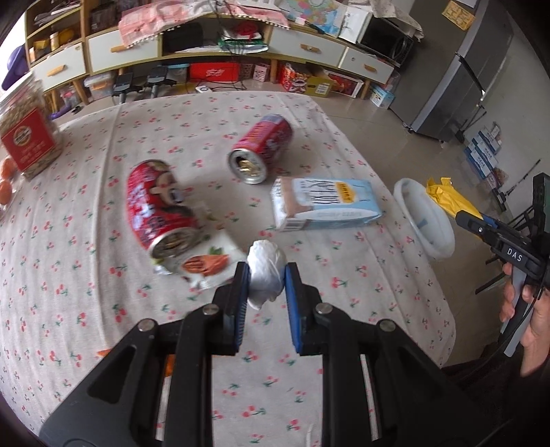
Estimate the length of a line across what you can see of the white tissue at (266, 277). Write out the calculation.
Physical size ≈ 3.4 cm
Endpoints: (266, 240), (267, 300)
Size in pixels = √((267 - 266)² + (300 - 240)²) = 60 px
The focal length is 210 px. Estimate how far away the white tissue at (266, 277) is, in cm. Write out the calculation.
Distance from the camera = focal length · physical size / size in pixels = 210 · 3.4 / 60 = 11.9 cm
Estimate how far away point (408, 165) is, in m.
0.99
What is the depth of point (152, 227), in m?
0.14
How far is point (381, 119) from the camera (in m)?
1.23
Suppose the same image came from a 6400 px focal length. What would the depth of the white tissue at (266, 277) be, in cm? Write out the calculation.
Distance from the camera = focal length · physical size / size in pixels = 6400 · 3.4 / 60 = 362.7 cm
